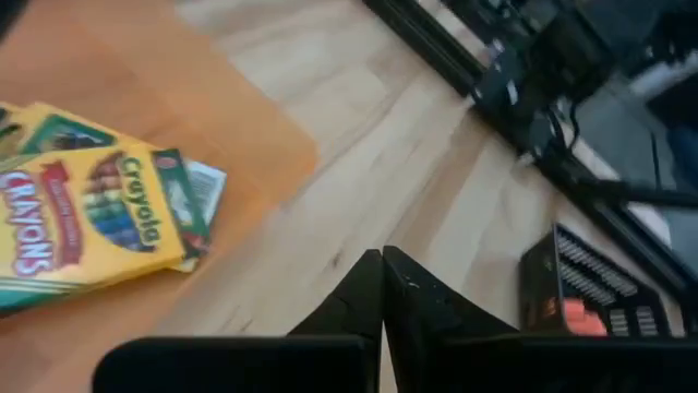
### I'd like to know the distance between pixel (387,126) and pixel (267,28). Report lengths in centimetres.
14.7 cm

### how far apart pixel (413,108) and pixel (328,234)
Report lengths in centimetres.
19.2 cm

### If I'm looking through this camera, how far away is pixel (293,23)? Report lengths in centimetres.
35.7 cm

